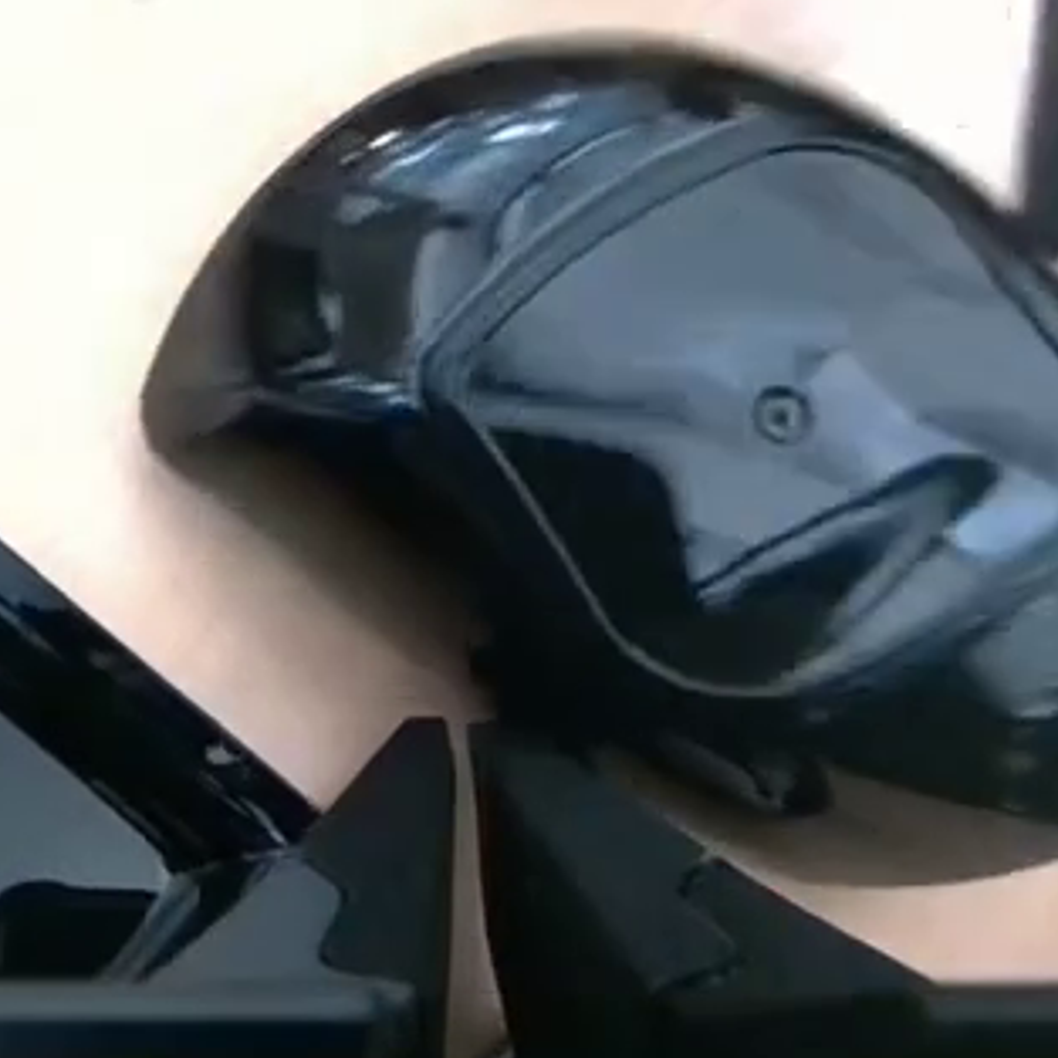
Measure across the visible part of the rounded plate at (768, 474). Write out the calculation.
Actual size ~ 5.4 cm
Edges: (601, 711), (942, 163)
Apparent size = sqrt((942 - 601)**2 + (711 - 163)**2) = 645 px
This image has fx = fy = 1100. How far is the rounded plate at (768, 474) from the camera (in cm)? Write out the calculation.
Distance = focal length * actual size / apparent size = 1100 * 5.4 / 645 = 9.2 cm
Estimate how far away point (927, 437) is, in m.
0.085
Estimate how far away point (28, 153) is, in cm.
12.9
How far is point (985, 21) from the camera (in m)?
0.195
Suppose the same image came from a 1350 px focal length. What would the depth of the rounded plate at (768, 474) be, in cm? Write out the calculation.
Distance = focal length * actual size / apparent size = 1350 * 5.4 / 645 = 11.3 cm
